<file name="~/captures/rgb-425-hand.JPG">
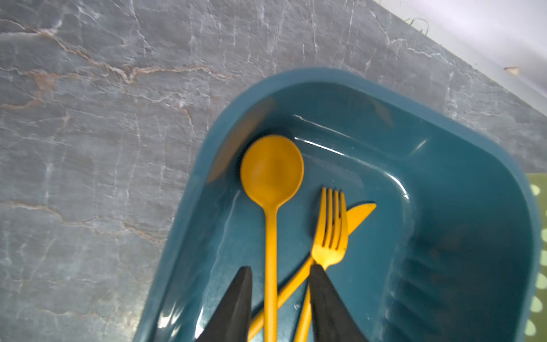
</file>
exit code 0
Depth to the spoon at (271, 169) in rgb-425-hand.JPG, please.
12.6 cm.
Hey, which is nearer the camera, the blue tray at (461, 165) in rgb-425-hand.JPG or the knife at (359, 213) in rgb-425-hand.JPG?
The blue tray.
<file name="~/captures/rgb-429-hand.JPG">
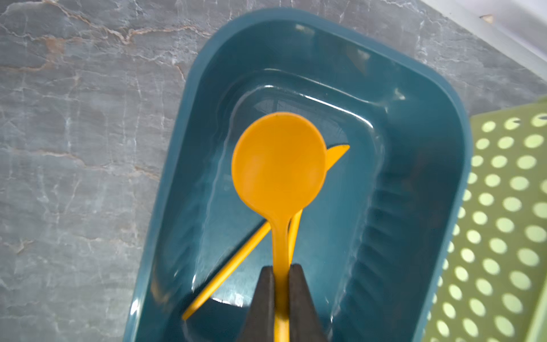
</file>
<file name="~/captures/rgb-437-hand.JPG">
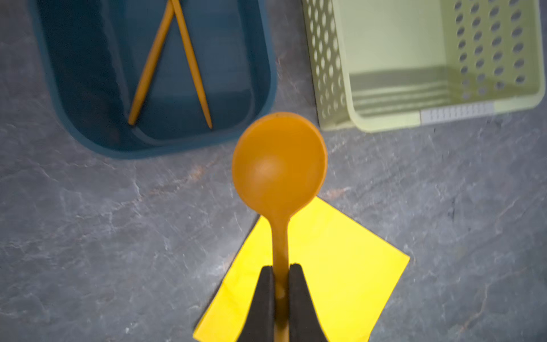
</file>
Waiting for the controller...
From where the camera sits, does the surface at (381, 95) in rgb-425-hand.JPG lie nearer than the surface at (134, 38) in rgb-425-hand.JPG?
Yes.
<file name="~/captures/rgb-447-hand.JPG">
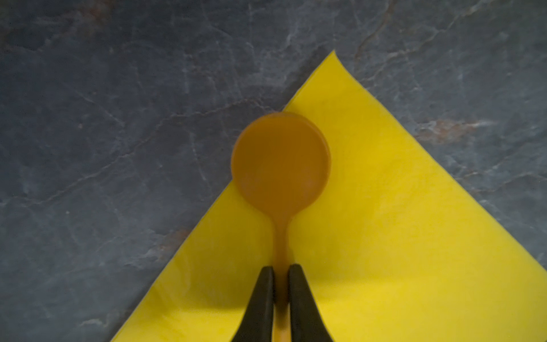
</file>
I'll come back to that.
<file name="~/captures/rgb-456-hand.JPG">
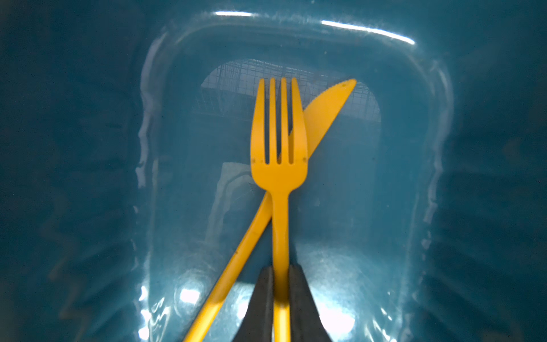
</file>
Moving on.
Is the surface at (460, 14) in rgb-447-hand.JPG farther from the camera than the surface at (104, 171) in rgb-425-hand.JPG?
No.
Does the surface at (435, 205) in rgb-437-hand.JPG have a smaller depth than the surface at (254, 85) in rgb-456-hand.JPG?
No.
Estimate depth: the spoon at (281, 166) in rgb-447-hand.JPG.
7.9 cm.
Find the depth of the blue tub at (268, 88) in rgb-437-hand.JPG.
16.6 cm.
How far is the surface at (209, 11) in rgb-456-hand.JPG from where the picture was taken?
8.0 cm.
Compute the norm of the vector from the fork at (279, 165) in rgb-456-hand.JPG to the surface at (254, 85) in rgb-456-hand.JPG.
3.6 cm.
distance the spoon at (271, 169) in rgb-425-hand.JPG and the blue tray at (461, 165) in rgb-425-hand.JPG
10.3 cm.
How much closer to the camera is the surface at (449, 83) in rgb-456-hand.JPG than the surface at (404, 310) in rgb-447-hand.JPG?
2.9 cm.
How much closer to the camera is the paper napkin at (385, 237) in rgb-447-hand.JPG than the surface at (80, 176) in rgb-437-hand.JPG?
9.9 cm.
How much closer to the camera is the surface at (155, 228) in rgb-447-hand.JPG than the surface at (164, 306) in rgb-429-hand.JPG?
2.8 cm.
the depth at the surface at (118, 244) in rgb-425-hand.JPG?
12.3 cm.
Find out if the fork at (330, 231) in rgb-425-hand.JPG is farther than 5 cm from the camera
Yes.
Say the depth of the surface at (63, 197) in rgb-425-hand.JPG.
11.8 cm.
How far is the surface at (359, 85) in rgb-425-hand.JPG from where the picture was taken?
7.8 cm.
